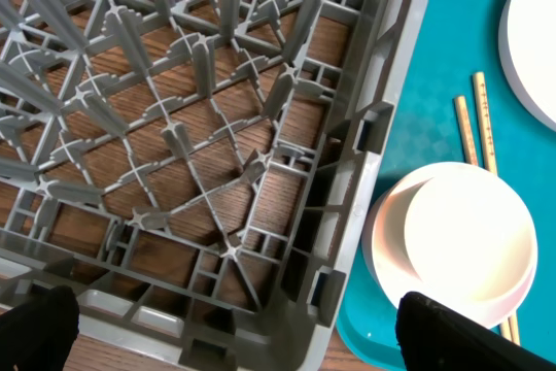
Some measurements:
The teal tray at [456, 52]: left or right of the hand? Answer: right
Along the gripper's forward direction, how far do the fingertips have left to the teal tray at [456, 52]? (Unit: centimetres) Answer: 24.4
